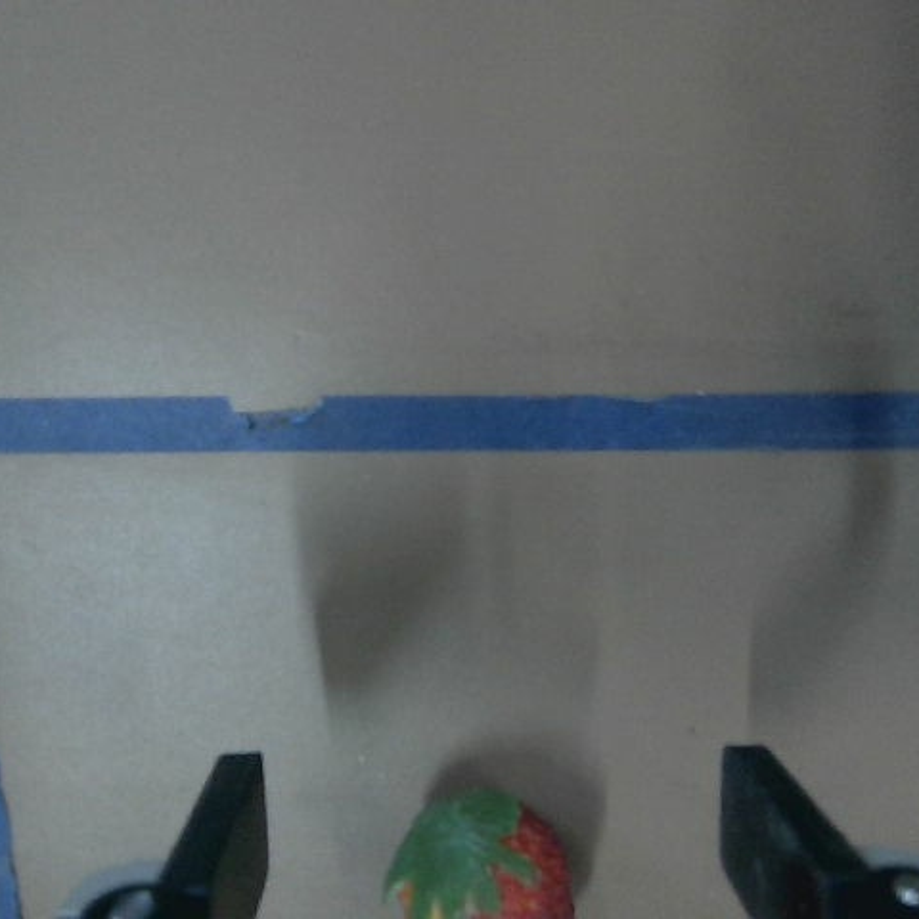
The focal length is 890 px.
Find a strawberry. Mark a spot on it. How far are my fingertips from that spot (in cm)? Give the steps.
Where the fingertips would meet: pixel (489, 782), depth ≈ 16.0 cm
Strawberry: pixel (481, 856), depth ≈ 15.2 cm
Forward = object depth − fingertip depth = 15.2 − 16.0 = -0.8 cm
Right of the fingertips ≈ -0.2 cm
Down from the fingertips ≈ 1.0 cm
Total distance = √(forward² + right² + down²) = √((-0.8)² + (-0.2)² + 1.0²) = 1.3 cm
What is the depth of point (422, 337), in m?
0.15
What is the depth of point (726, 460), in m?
0.15
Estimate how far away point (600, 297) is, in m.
0.15
